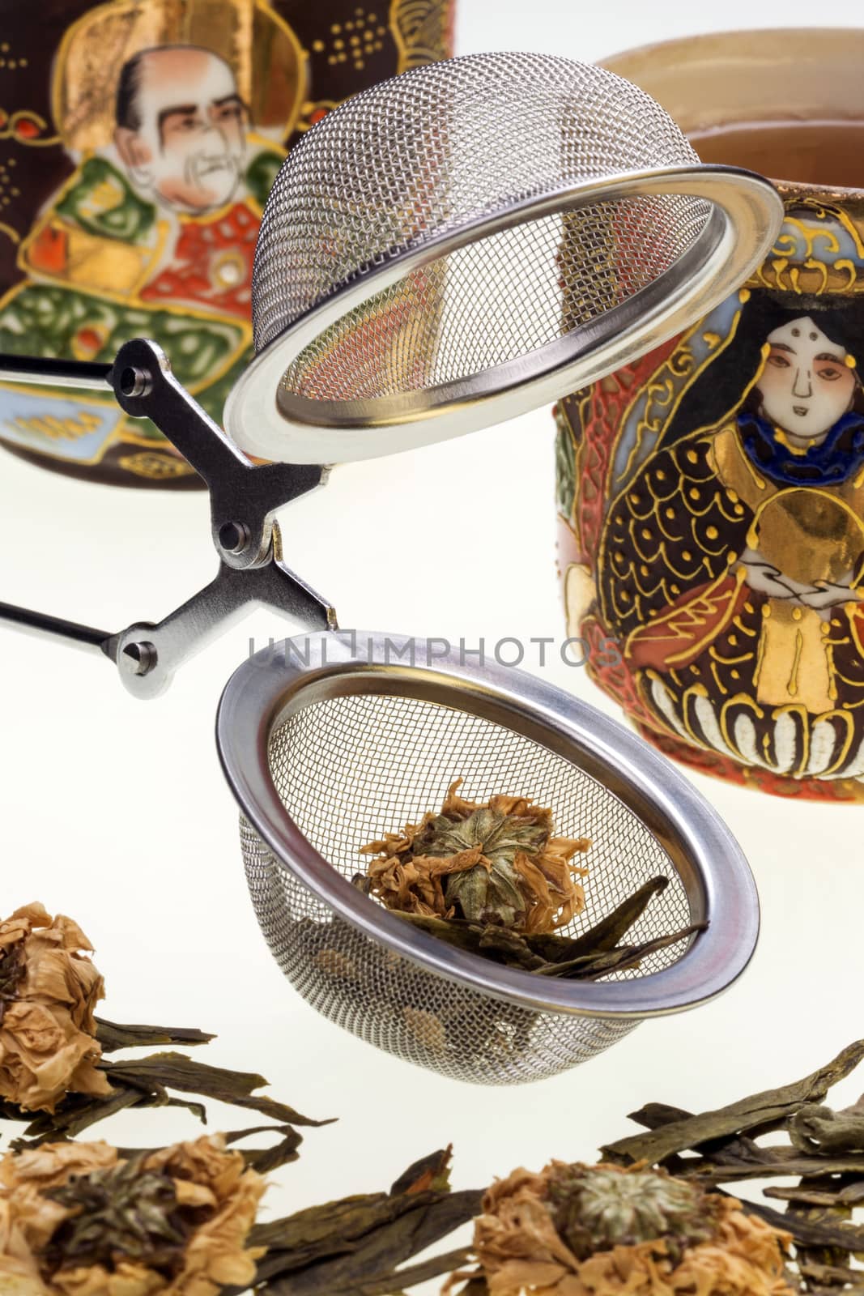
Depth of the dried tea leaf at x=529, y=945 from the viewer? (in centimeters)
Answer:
24.9cm.
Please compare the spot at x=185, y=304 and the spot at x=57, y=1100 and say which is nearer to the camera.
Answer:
The spot at x=57, y=1100.
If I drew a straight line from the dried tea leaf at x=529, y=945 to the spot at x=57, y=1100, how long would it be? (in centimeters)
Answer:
4.1cm.
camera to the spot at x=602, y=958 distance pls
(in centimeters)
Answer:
24.8cm.
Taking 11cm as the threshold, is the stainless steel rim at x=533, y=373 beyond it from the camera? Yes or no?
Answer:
Yes.
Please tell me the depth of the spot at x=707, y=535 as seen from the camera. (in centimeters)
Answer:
26.0cm.
